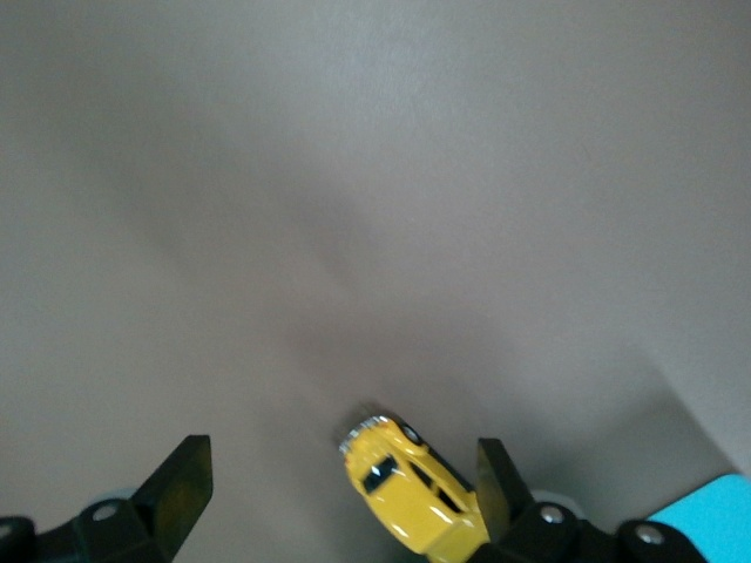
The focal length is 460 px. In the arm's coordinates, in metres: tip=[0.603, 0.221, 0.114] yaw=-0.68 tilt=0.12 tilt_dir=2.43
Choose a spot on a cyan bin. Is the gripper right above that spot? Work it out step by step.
Cyan bin: pixel (716, 516)
Going straight down, the gripper lands at: (380, 359)
Error right in the image ≈ 0.196 m
Error up in the image ≈ -0.092 m
Image right, in the arm's axes = (cos(yaw), sin(yaw)) = (cos(-0.68), sin(-0.68)) = (0.778, -0.629)
Image up, in the arm's axes = (-sin(yaw), cos(yaw)) = (0.629, 0.778)
Move = error right × image right + error up × image up = 0.196 × (0.778, -0.629) + (-0.092) × (0.629, 0.778) = (0.095, -0.195) m
Goal = tip + move = (0.603, 0.221) + (0.095, -0.195) = (0.698, 0.026) m
Distance to move = √(0.095² + (-0.195)²) = 0.217 m
Lined up (within 0.02 m)? 0.217 ≥ 0.02, so no
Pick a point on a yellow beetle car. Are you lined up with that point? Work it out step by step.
Yellow beetle car: pixel (405, 488)
Going straight down, the gripper lands at: (380, 359)
Error right in the image ≈ 0.017 m
Error up in the image ≈ -0.065 m
Image right, in the arm's axes = (cos(yaw), sin(yaw)) = (cos(-0.68), sin(-0.68)) = (0.778, -0.629)
Image up, in the arm's axes = (-sin(yaw), cos(yaw)) = (0.629, 0.778)
Move = error right × image right + error up × image up = 0.017 × (0.778, -0.629) + (-0.065) × (0.629, 0.778) = (-0.028, -0.061) m
Goal = tip + move = (0.603, 0.221) + (-0.028, -0.061) = (0.575, 0.160) m
Distance to move = √((-0.028)² + (-0.061)²) = 0.067 m
Lined up (within 0.02 m)? 0.067 ≥ 0.02, so no
